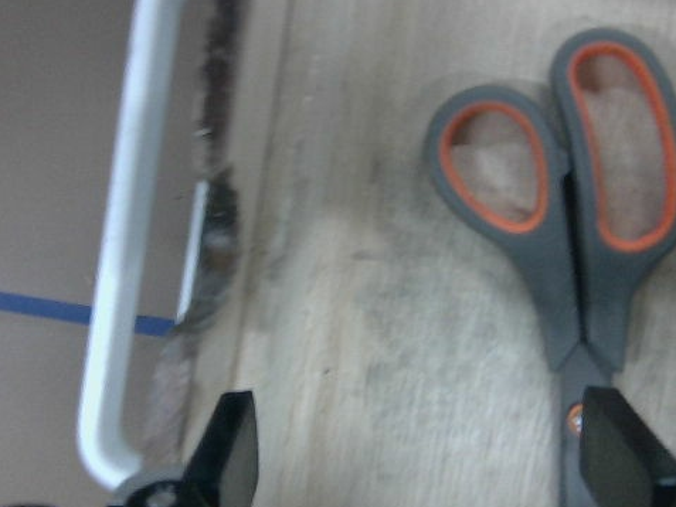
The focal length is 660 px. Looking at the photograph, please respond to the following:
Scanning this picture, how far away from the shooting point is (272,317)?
19.5 cm

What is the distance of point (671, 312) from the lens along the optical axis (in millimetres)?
199

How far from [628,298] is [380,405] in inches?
3.33

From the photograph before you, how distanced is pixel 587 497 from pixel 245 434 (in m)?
0.12

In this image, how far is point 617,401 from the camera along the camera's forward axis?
0.444 feet

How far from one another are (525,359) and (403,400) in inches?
1.62

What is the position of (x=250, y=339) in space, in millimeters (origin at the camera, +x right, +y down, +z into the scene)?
(-25, 24, 191)

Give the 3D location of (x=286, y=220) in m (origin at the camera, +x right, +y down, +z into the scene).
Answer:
(-0.015, -0.010, 0.192)

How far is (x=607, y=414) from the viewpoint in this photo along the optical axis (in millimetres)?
132

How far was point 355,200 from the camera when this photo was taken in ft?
0.70

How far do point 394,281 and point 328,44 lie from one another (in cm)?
7.6

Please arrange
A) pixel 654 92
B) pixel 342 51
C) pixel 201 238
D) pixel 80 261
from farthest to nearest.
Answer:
pixel 80 261 > pixel 342 51 > pixel 654 92 > pixel 201 238

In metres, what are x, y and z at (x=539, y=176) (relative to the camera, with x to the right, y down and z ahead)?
(0.062, -0.024, 0.201)

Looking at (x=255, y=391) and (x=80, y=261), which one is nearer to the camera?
(x=255, y=391)

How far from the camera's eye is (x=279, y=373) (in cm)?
20.6

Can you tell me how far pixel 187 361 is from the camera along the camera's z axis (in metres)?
0.17

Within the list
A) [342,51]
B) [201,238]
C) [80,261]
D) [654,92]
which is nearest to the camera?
[201,238]

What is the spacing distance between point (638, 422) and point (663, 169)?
3.91 inches

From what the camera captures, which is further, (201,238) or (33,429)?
(33,429)

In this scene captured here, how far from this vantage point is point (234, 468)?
0.13m

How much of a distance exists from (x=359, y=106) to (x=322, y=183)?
0.03 m

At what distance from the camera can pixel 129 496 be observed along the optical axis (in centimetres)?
10.8

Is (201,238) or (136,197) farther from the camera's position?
(136,197)
